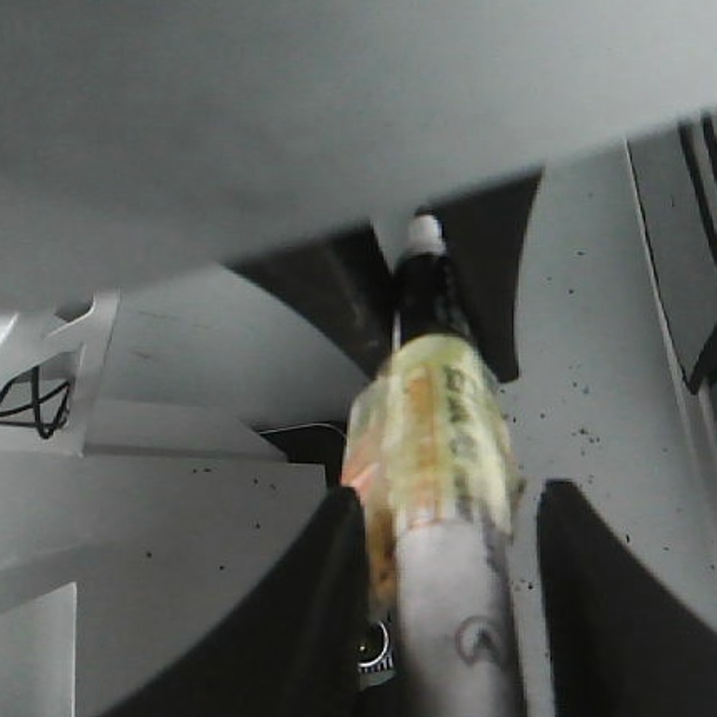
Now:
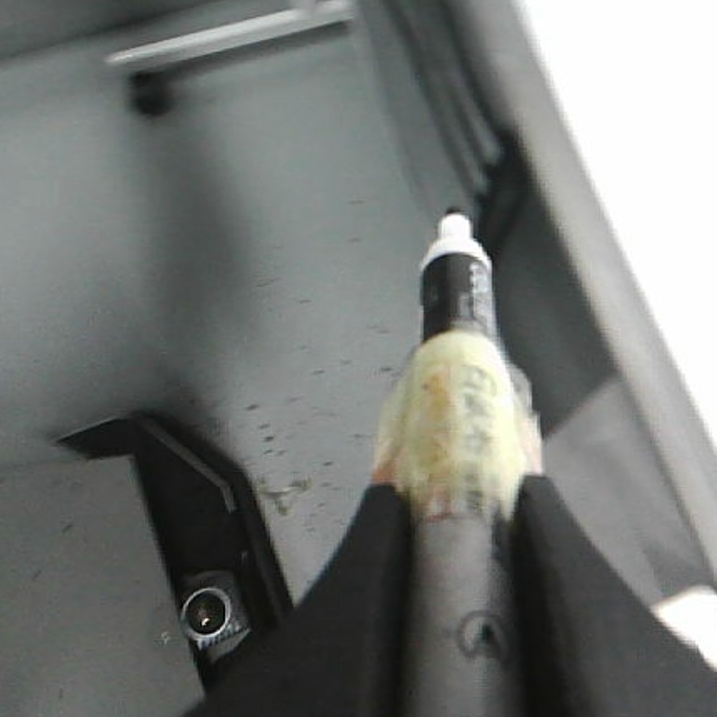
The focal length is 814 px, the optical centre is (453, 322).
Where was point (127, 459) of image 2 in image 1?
[319, 469]
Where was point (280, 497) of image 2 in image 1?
hidden
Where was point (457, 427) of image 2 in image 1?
moved
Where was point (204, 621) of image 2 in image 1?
[359, 646]
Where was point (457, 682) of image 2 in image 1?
moved
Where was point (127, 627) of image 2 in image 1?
hidden
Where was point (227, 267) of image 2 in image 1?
hidden
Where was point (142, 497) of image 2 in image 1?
hidden
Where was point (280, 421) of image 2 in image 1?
hidden
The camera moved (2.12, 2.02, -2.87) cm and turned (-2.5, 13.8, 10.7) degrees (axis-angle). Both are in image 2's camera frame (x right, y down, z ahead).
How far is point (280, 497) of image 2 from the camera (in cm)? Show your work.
Match in image 1: hidden, so can't triangulate
Depth ≈ 105.4 cm
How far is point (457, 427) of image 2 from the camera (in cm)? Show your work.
Match in image 1: it moved, so can't triangulate
Depth ≈ 12.0 cm
